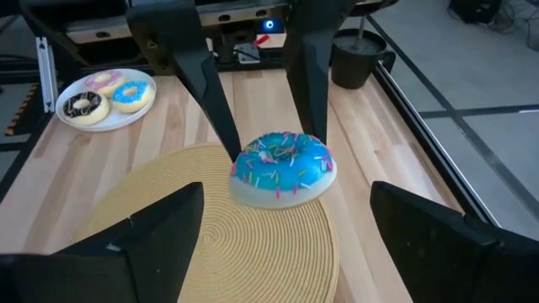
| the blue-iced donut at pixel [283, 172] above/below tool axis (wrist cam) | 0.010 m up |
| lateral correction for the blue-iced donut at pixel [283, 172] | 0.005 m to the left |
